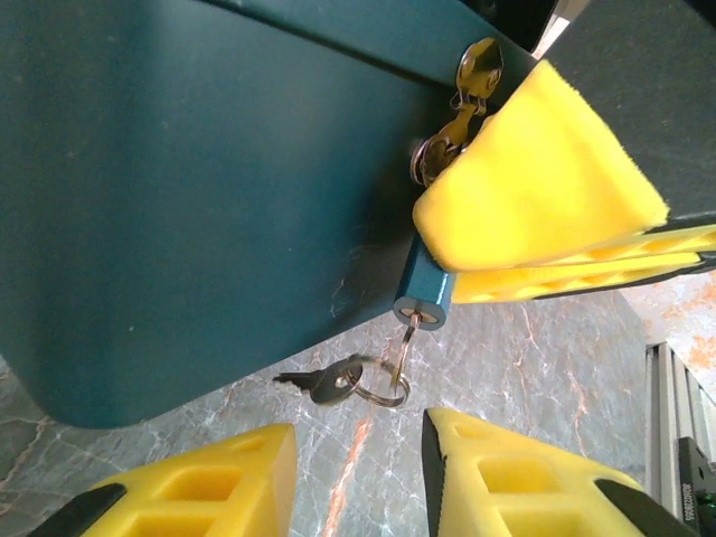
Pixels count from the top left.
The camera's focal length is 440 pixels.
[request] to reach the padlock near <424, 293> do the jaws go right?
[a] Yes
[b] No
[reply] [a]
